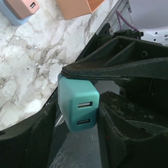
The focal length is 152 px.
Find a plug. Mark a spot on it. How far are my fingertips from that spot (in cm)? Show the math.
Where the fingertips would meet: at (76, 104), depth ~ 14.9 cm
Plug: at (79, 101), depth ~ 11.8 cm
Forward = object depth - fingertip depth = 11.8 - 14.9 = -3.1 cm
Right of the fingertips ~ 0.4 cm
Down from the fingertips ~ -0.6 cm
Distance = sqrt(forward**2 + right**2 + down**2) = sqrt((-3.1)**2 + 0.4**2 + (-0.6)**2) = 3.2 cm
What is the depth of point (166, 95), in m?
0.153
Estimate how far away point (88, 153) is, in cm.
52.2
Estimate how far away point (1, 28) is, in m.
0.285
